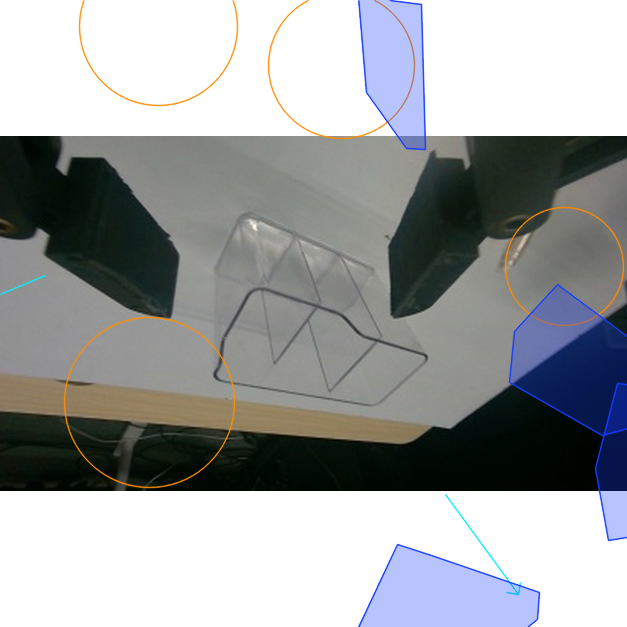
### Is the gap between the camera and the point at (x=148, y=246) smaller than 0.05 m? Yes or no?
no

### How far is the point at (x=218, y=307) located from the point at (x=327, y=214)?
Roughly 0.105 m.

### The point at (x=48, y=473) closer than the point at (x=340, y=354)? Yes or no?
no

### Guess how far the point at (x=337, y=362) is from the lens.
0.240 m.

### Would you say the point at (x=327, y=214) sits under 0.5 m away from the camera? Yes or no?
yes

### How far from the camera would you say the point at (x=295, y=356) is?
The point at (x=295, y=356) sits about 0.237 m away.

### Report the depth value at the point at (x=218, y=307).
The depth is 0.218 m.

